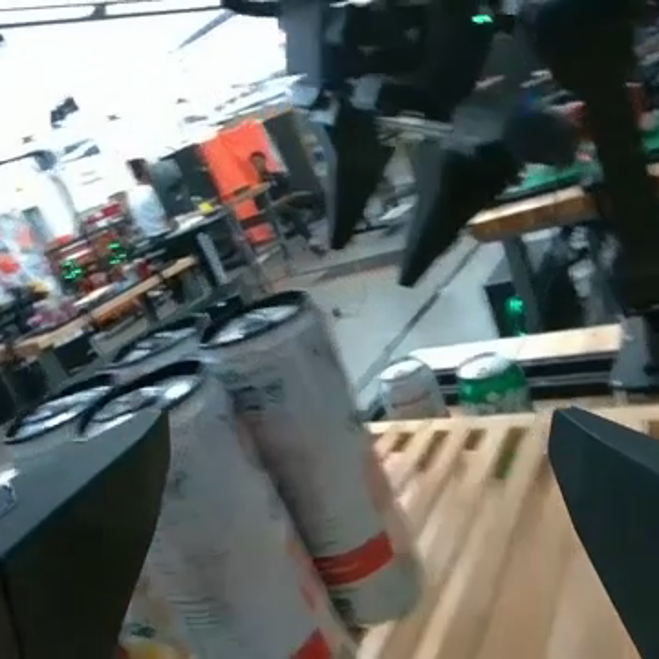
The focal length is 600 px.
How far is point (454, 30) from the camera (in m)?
0.285
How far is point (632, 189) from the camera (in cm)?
54.7
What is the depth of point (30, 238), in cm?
427.4
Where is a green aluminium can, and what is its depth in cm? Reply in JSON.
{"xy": [493, 383], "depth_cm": 56.9}
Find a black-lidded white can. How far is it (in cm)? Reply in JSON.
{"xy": [227, 573], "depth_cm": 20.4}
